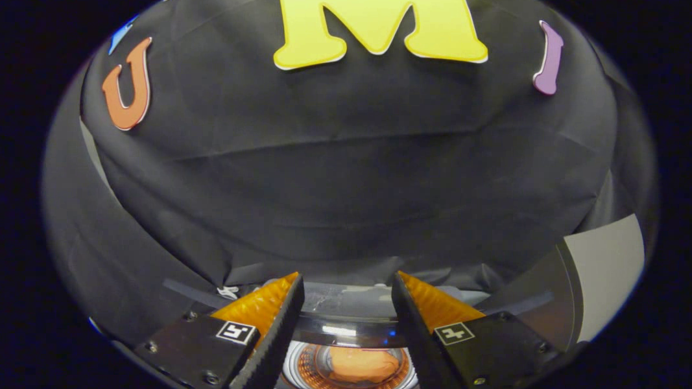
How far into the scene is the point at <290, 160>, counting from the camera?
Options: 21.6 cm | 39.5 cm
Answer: 39.5 cm
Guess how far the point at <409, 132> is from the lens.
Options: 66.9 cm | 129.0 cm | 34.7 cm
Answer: 34.7 cm
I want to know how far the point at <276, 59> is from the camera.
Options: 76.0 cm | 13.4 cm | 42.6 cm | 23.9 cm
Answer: 23.9 cm
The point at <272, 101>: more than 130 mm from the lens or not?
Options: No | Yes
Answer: Yes
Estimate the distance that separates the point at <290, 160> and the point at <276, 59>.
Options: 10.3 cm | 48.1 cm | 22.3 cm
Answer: 22.3 cm
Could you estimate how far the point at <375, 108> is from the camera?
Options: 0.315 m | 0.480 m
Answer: 0.315 m
